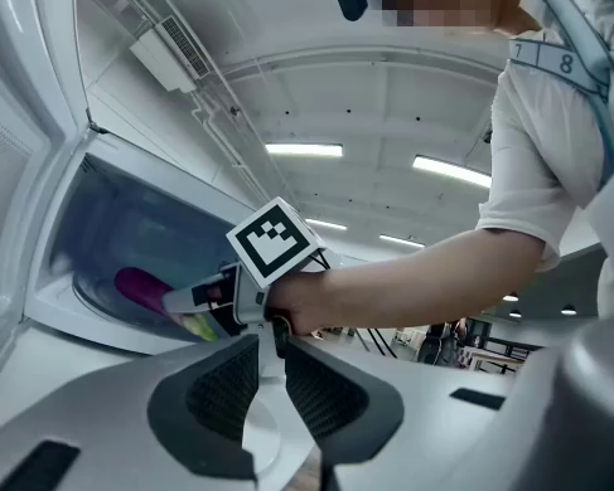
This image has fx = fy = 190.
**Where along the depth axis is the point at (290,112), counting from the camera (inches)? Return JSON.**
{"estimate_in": 115.2}

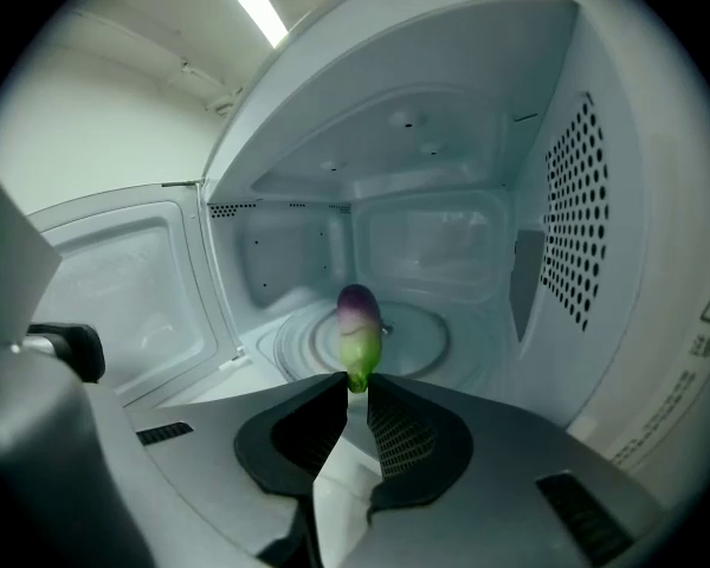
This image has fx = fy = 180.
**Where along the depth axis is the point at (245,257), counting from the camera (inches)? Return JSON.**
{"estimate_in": 8.7}

